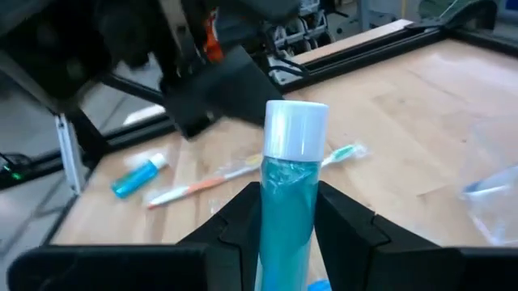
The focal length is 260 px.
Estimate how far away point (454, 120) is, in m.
0.320
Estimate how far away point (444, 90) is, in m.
0.370
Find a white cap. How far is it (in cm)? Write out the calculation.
Location: (295, 132)
Endpoints: (264, 128), (325, 133)
Size in the image = sqrt((325 - 264)^2 + (133 - 128)^2) = 61 px
Physical size ≈ 2.2 cm
Distance from the camera = focal length * physical size / size in the image = 260 * 2.2 / 61 = 9.4 cm
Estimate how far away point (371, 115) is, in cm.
37.7
